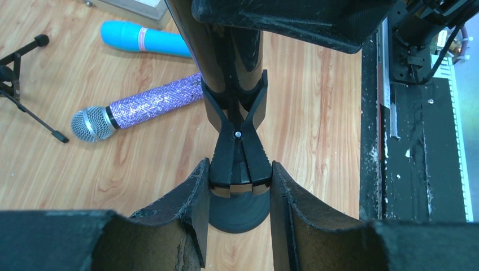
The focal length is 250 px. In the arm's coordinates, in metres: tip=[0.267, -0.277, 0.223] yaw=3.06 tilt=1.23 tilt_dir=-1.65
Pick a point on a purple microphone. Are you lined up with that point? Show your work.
Purple microphone: pixel (97, 121)
Going straight down, the gripper lands at: (241, 166)
Offset right in the picture: about -0.197 m
Offset up in the picture: about 0.096 m
Picture right, in the arm's axes = (cos(yaw), sin(yaw)) = (cos(3.06), sin(3.06)) = (-0.997, 0.082)
Picture up, in the arm's axes = (-sin(yaw), cos(yaw)) = (-0.082, -0.997)
Move = offset right * picture right + offset up * picture up = -0.197 * (-0.997, 0.082) + 0.096 * (-0.082, -0.997) = (0.189, -0.112) m
Target = tip + move = (0.267, -0.277) + (0.189, -0.112) = (0.456, -0.389) m
Distance to move = sqrt(0.189^2 + (-0.112)^2) = 0.220 m
Lined up (within 0.02 m)? 0.220 >= 0.02, so no
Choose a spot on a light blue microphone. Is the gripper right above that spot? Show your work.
Light blue microphone: pixel (129, 36)
Going straight down, the gripper lands at: (241, 166)
Offset right in the picture: about -0.181 m
Offset up in the picture: about 0.244 m
Picture right, in the arm's axes = (cos(yaw), sin(yaw)) = (cos(3.06), sin(3.06)) = (-0.997, 0.082)
Picture up, in the arm's axes = (-sin(yaw), cos(yaw)) = (-0.082, -0.997)
Move = offset right * picture right + offset up * picture up = -0.181 * (-0.997, 0.082) + 0.244 * (-0.082, -0.997) = (0.160, -0.258) m
Target = tip + move = (0.267, -0.277) + (0.160, -0.258) = (0.427, -0.535) m
Distance to move = sqrt(0.160^2 + (-0.258)^2) = 0.304 m
Lined up (within 0.02 m)? 0.304 >= 0.02, so no
